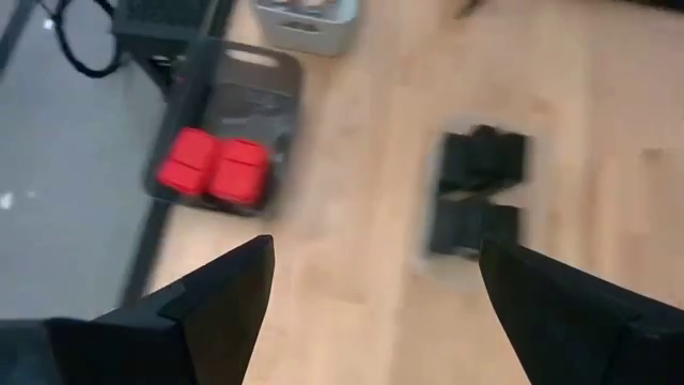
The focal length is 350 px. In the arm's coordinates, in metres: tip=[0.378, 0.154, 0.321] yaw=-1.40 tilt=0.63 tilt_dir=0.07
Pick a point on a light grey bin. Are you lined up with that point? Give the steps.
Light grey bin: pixel (314, 33)
Going straight down, the gripper lands at: (334, 285)
Offset right in the picture ≈ -0.030 m
Offset up in the picture ≈ 0.310 m
Picture right, in the arm's axes = (cos(yaw), sin(yaw)) = (cos(-1.40), sin(-1.40)) = (0.170, -0.985)
Picture up, in the arm's axes = (-sin(yaw), cos(yaw)) = (0.985, 0.170)
Move = offset right × picture right + offset up × picture up = -0.030 × (0.170, -0.985) + 0.310 × (0.985, 0.170) = (0.300, 0.082) m
New position = tip + move = (0.378, 0.154) + (0.300, 0.082) = (0.678, 0.236) m
Length of the move = √(0.300² + 0.082²) = 0.311 m
Lined up (within 0.02 m)? 0.311 ≥ 0.02, so no
